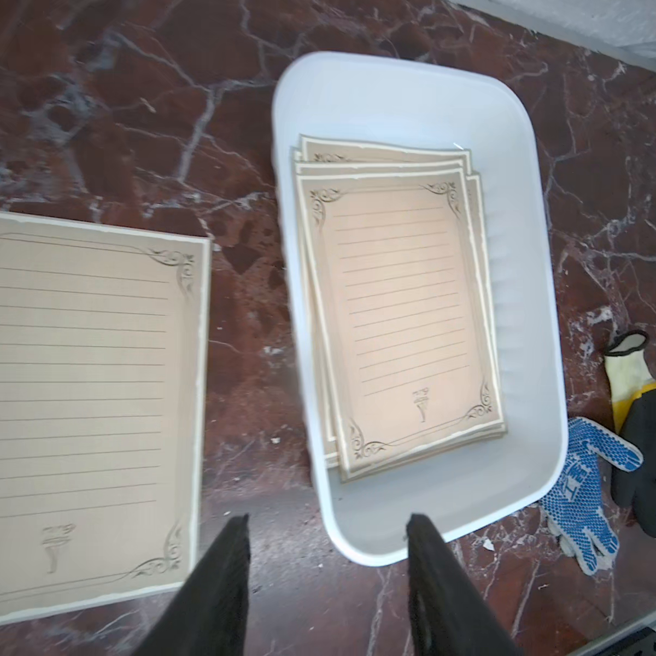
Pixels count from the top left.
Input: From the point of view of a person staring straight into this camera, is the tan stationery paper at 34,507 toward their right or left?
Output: right
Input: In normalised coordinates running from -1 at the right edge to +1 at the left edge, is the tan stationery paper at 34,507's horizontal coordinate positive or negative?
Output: positive
